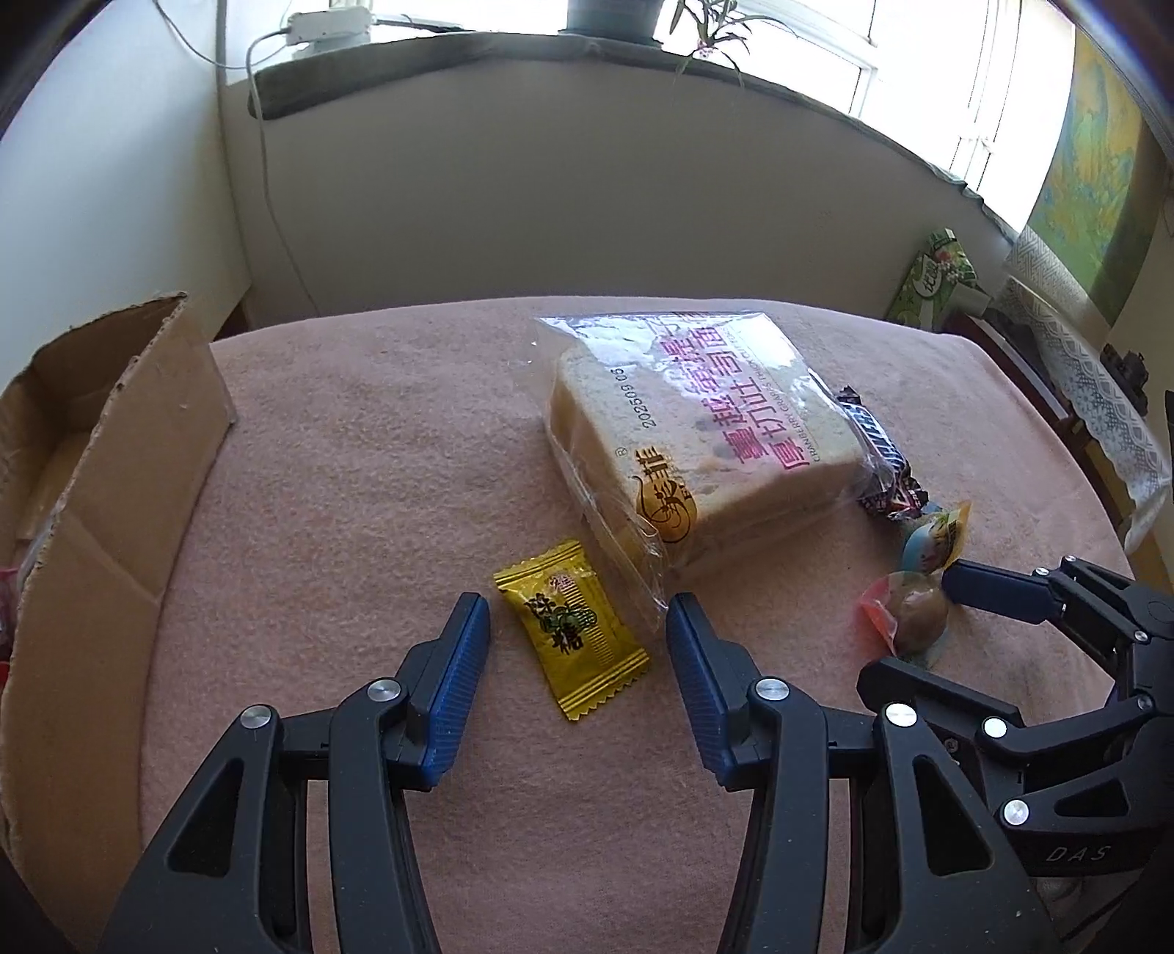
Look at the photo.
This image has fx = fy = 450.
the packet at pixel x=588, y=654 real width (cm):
2.3
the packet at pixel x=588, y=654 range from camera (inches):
4.5
